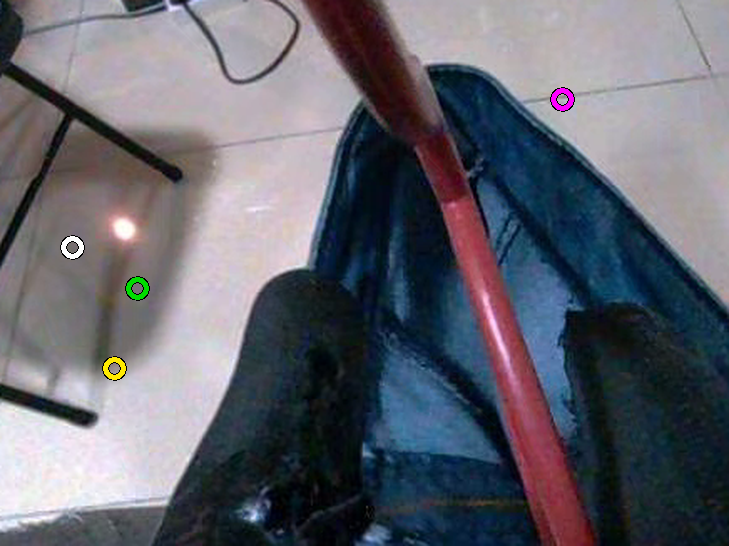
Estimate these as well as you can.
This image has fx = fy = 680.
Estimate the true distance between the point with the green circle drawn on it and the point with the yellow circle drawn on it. Just about 12.4 cm.
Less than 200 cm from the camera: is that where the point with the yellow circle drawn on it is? yes
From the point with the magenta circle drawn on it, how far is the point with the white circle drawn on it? ~80.1 cm
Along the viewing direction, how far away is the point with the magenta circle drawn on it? I'd say 105.9 cm.
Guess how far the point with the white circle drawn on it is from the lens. 107.3 cm from the camera.
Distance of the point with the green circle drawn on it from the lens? It's 100.7 cm away.
